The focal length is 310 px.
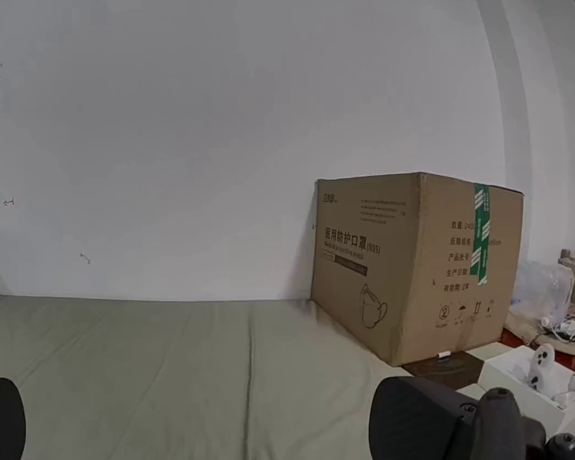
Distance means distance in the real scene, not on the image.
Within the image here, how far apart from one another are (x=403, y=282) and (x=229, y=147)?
780 millimetres

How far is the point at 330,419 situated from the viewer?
537 millimetres

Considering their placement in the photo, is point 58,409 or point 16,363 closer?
point 58,409

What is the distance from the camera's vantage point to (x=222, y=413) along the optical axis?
515 millimetres

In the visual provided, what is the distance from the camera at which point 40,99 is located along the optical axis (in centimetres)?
86.2

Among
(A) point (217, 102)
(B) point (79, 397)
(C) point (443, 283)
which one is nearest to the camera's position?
(B) point (79, 397)

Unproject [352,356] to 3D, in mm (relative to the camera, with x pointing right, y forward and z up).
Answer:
(192, 811, -338)

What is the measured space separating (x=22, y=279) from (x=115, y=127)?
0.73 meters

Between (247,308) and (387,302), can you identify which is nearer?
(387,302)

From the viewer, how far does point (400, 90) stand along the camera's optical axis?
1396 mm

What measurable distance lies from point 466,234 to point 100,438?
0.96 m

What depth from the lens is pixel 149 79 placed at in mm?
1014

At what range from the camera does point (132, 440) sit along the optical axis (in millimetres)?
389

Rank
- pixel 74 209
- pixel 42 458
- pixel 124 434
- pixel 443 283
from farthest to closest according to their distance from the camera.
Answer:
pixel 74 209
pixel 443 283
pixel 124 434
pixel 42 458

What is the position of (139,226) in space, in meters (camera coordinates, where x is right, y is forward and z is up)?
(-0.546, 1.061, 0.013)

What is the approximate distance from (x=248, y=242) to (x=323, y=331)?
18.09 inches

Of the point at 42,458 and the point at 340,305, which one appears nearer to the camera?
the point at 42,458

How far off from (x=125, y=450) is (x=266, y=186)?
101.9 cm

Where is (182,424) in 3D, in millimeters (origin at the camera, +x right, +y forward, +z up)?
(-165, 460, -349)

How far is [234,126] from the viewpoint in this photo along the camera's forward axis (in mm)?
1150

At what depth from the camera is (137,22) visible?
965 millimetres

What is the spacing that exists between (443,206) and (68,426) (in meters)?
0.95

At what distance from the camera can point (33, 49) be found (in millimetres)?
816
